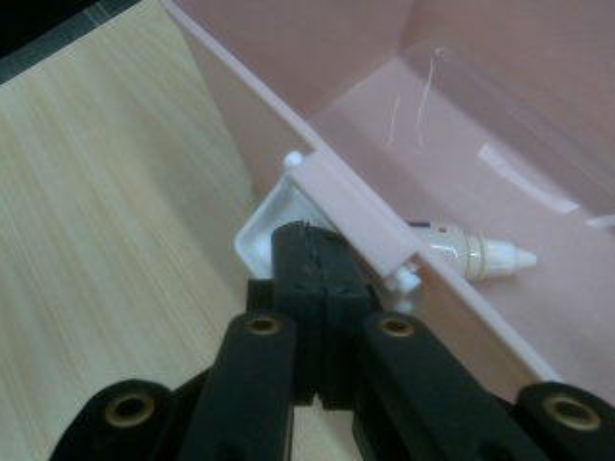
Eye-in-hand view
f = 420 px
10 cm: is the small white dropper bottle at (x=477, y=256) farther than that from the camera? yes
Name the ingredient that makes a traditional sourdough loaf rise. Sourdough starter (wild yeast)
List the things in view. Pink bin, white latch, small white bottle or tube, black gripper, wood-grain surface
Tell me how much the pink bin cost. Can't tell from the photo.
how far away is the white latch at (x=270, y=225) from the camera in this shot
[cm] 9.6 cm
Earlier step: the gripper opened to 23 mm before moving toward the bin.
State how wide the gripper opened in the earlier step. 23 mm
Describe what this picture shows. A black gripper is at the white latch on the side of a pink plastic bin, which sits on a light wood-grain surface and has a small white bottle or tube inside.
For this image, is pixel (x=421, y=166) less than 50 cm away from the camera? yes
